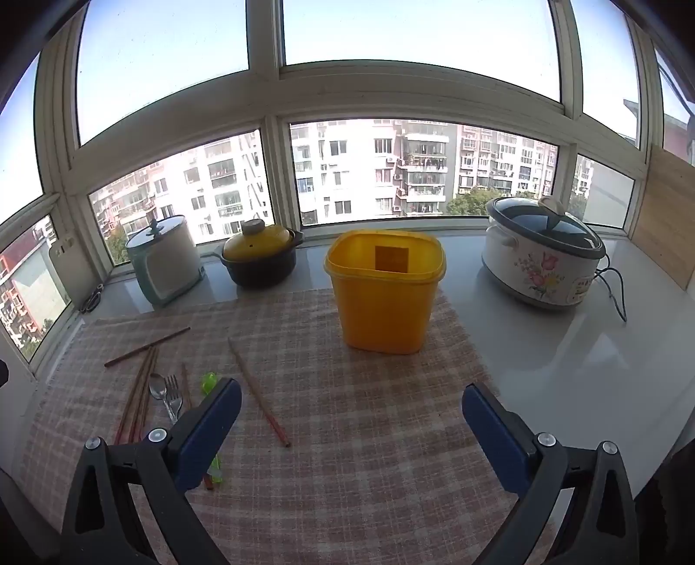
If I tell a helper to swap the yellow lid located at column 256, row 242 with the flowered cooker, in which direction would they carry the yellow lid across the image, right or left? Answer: right
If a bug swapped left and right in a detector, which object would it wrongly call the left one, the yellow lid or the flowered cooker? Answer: the flowered cooker
